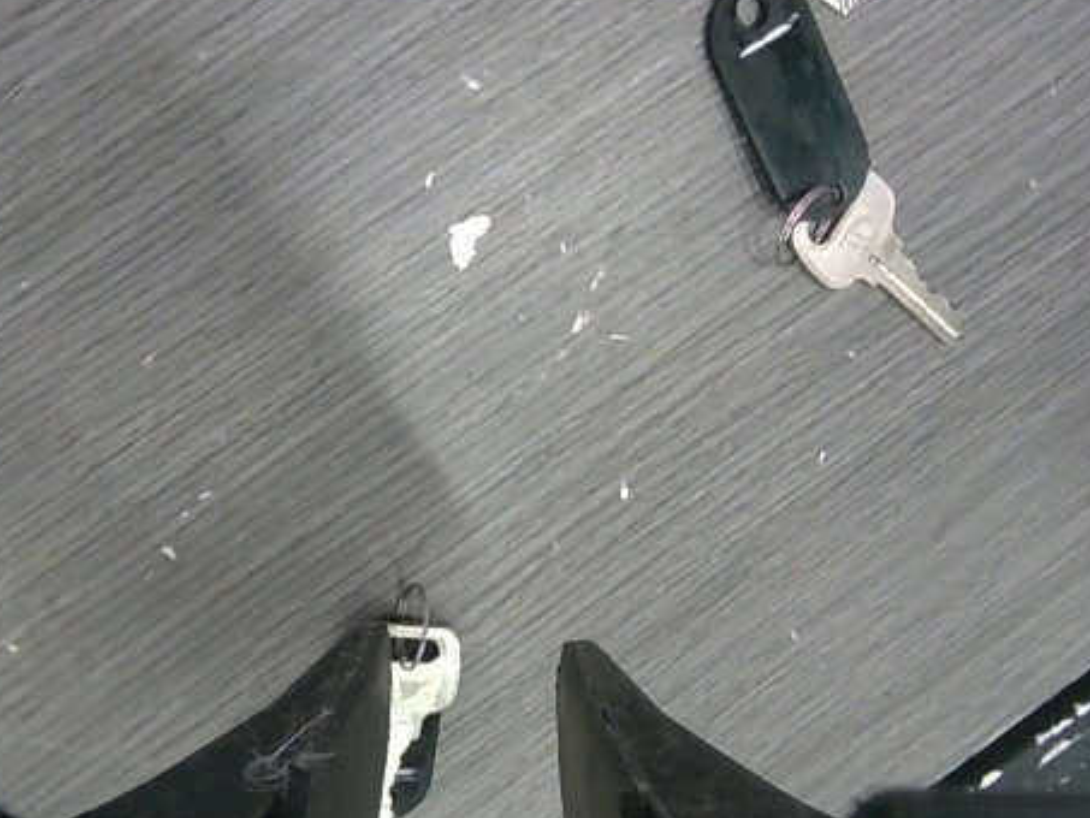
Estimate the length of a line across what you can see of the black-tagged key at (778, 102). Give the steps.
True span ≈ 2.3 cm
Edges: (734, 121), (838, 77)
Span in the image = √((838 − 734)² + (121 − 77)²) = 113 px
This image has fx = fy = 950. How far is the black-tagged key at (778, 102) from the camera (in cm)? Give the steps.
Distance from the camera = focal length × true span ÷ span in the image = 950 × 2.3 ÷ 113 = 19.3 cm
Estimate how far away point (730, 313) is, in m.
0.199
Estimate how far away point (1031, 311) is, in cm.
22.1
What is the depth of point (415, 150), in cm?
17.2
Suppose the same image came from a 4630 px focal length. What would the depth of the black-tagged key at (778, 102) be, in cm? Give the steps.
Distance from the camera = focal length × true span ÷ span in the image = 4630 × 2.3 ÷ 113 = 94.2 cm
